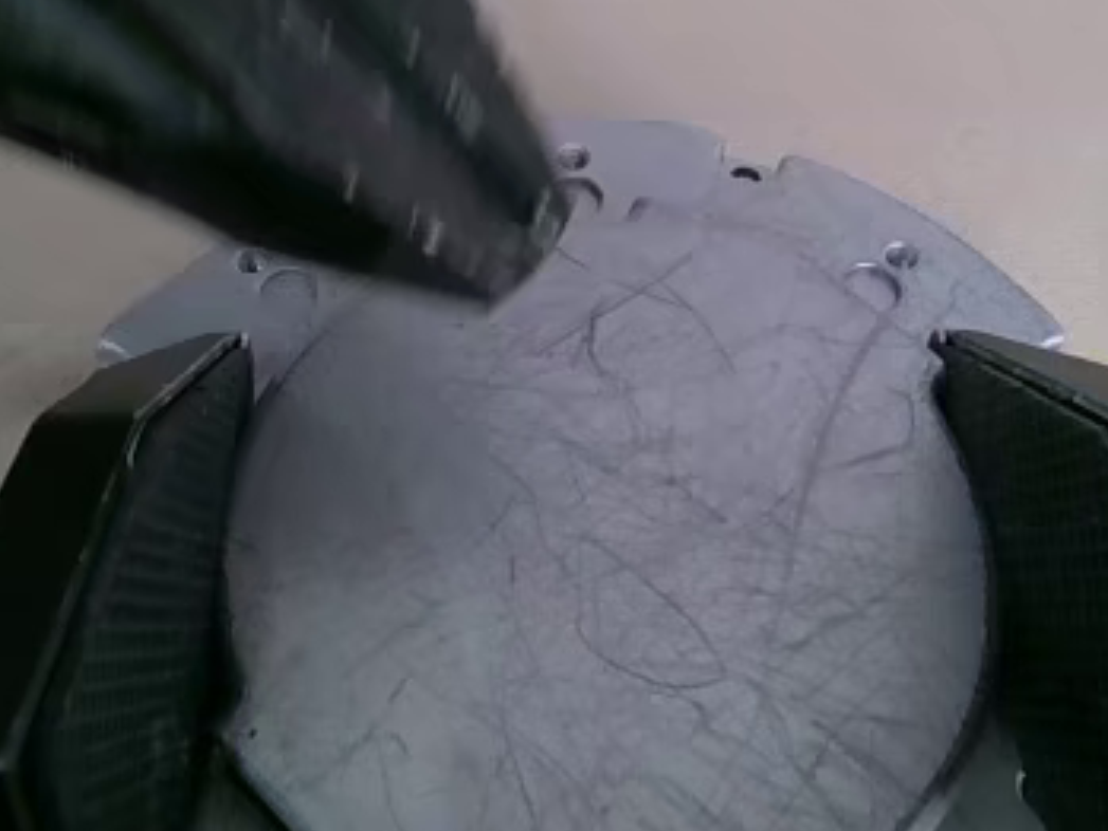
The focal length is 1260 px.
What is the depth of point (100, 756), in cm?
6.4
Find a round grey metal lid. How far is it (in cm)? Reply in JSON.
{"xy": [604, 559], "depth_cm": 8.8}
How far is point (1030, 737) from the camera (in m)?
0.081
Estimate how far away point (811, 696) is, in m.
0.083
